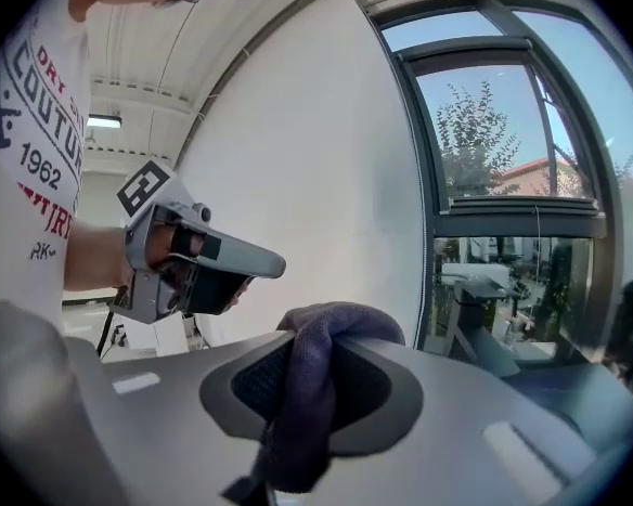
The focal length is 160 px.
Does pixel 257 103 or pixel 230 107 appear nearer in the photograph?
pixel 257 103

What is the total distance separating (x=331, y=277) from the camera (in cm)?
42.5

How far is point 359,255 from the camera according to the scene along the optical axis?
0.373 meters

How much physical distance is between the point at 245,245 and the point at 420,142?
2.096ft

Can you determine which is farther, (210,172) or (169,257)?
(210,172)

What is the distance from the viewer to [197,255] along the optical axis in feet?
0.401

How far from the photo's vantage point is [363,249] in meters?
0.366

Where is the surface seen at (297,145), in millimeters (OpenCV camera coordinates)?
(-64, -362, 489)

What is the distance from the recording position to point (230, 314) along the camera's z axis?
33.72 inches

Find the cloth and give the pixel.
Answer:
[304, 405]

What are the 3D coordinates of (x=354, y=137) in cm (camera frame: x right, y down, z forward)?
(9.9, -29.9, 36.2)

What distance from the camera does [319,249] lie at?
446 mm

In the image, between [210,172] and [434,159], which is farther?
[210,172]

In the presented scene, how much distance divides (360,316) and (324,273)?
1.113 feet

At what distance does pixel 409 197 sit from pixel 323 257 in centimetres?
25.4

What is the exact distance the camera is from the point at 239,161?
2.500 feet

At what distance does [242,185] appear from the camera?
72.6cm

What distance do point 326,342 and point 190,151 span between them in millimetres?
2998
